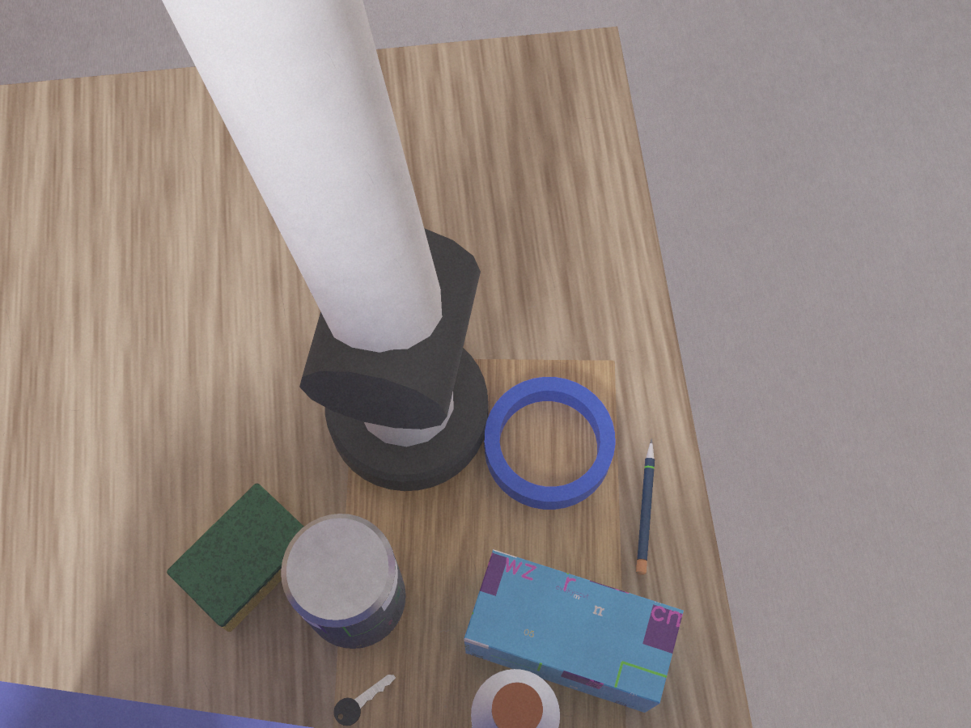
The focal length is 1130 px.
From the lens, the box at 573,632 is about 74.8 cm away.
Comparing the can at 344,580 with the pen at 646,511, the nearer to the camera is the can.
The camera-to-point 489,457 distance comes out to 84.7 cm.
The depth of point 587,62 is 100.7 cm.
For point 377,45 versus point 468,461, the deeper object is point 377,45.
